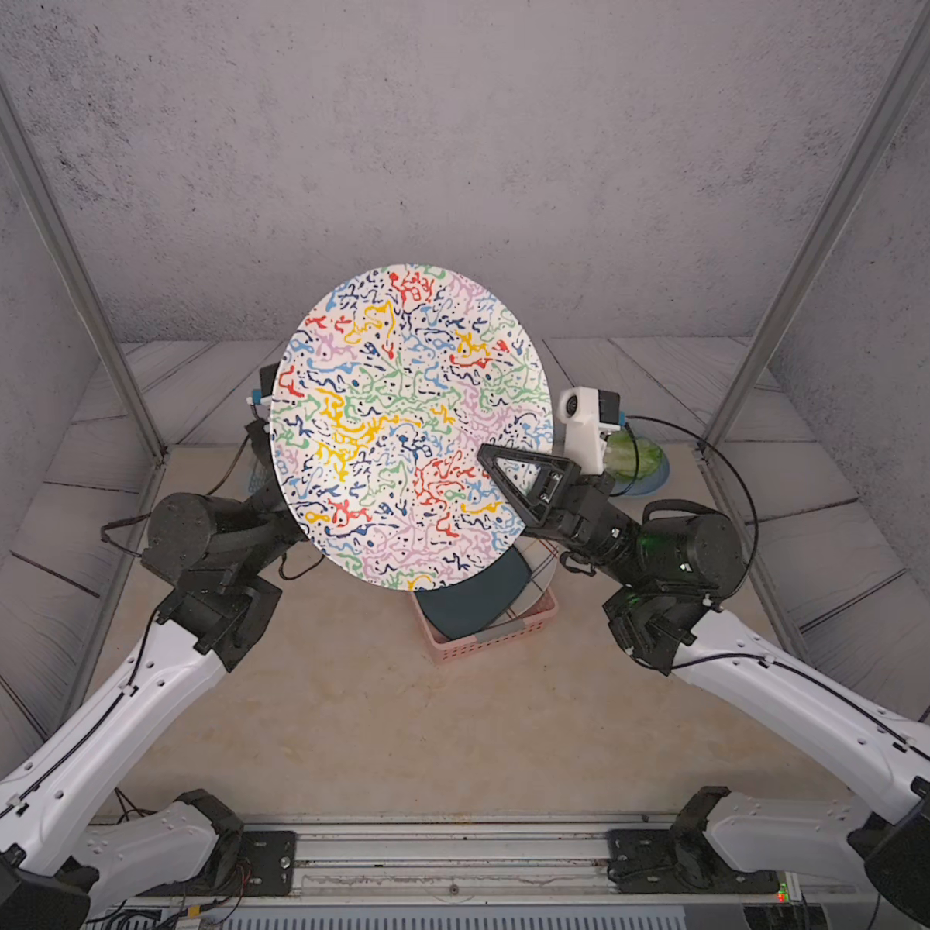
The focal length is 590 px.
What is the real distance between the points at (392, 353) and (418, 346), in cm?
2.4
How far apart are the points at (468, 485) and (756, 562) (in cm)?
87.7
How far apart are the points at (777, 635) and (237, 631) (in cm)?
90.4
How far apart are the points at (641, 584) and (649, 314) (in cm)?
67.5
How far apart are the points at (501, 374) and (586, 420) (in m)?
0.09
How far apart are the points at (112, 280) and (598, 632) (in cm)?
100.5
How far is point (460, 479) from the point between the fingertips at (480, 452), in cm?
3.0
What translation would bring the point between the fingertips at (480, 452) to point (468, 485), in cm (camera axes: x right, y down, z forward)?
-1.1, 2.8, -0.6
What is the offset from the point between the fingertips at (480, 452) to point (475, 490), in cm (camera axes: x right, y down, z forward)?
-0.4, 3.3, -0.2
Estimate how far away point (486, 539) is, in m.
0.50
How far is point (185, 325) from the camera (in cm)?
105.5
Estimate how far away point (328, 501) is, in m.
0.43
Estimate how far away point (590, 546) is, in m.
0.52
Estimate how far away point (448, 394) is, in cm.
47.5
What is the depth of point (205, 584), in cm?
45.3
